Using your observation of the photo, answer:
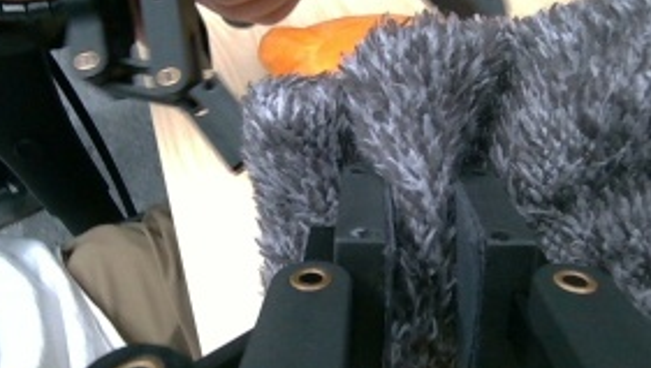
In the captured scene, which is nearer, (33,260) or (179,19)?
(179,19)

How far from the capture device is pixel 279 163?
8.8 centimetres

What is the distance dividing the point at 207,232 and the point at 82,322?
11.4 cm

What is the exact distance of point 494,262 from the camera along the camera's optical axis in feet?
0.22

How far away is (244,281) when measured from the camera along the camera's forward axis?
0.24 metres

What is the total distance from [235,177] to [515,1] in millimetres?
196

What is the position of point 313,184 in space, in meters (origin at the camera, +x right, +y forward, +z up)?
(-0.002, 0.088, 0.000)

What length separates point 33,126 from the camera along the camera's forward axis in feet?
1.44

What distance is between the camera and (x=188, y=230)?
26.2 centimetres

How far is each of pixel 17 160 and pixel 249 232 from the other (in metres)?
0.32

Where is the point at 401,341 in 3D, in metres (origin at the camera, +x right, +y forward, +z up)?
(0.013, 0.084, -0.026)

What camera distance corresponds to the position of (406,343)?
8.4 centimetres

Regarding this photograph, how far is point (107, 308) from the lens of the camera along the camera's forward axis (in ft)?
1.10

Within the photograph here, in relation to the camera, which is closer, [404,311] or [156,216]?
[404,311]

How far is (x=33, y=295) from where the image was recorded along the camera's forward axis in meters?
0.32

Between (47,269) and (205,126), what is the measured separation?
26.9 centimetres

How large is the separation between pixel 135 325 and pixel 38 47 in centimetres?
19.2

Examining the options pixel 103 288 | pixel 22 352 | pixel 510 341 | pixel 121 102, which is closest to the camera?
pixel 510 341

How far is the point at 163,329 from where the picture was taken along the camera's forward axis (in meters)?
0.33

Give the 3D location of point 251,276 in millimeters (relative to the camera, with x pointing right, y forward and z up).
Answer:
(-34, 238, -43)

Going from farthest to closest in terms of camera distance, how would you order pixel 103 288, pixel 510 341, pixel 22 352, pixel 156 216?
pixel 156 216 > pixel 103 288 > pixel 22 352 > pixel 510 341

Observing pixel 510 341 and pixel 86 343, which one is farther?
pixel 86 343

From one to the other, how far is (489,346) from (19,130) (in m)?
0.46
